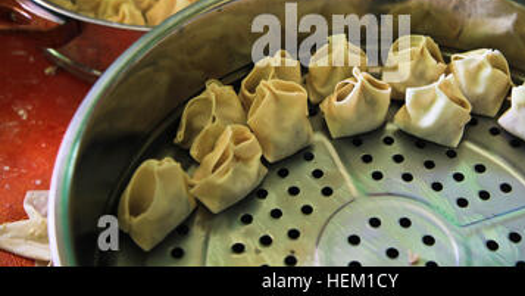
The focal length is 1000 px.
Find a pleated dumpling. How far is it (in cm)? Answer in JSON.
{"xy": [155, 202], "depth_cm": 59.3}
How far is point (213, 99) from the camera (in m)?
0.650
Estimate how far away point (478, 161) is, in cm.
64.8
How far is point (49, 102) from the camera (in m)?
0.756
